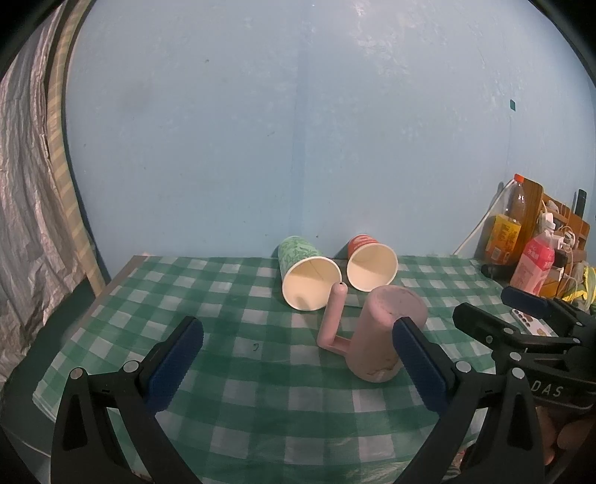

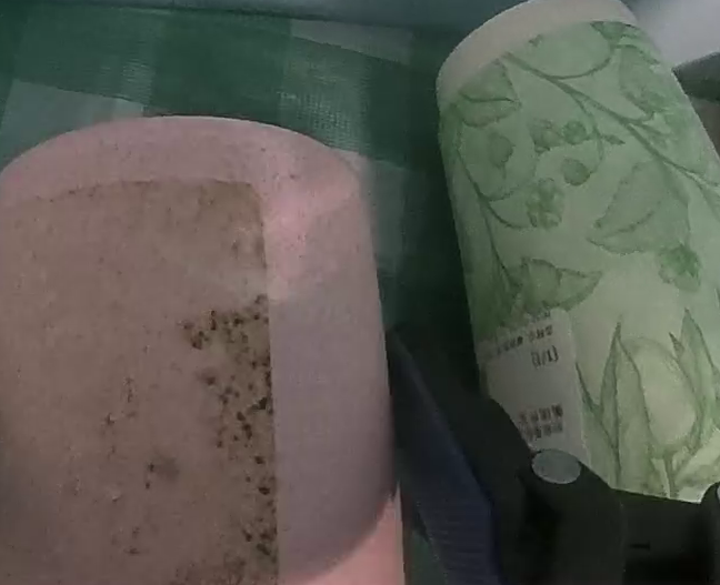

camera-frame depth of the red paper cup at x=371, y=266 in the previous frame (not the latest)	0.42 m
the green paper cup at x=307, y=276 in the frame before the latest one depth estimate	0.36 m
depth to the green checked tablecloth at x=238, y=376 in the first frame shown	0.22 m
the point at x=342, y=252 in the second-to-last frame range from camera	0.47 m
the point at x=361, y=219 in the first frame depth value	0.44 m
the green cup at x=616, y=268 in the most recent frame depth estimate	0.12 m
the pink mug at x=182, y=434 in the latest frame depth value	0.08 m
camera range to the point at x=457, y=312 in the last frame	0.18 m
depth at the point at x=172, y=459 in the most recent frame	0.08 m
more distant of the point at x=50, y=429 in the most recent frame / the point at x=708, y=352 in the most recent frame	the point at x=708, y=352 in the most recent frame
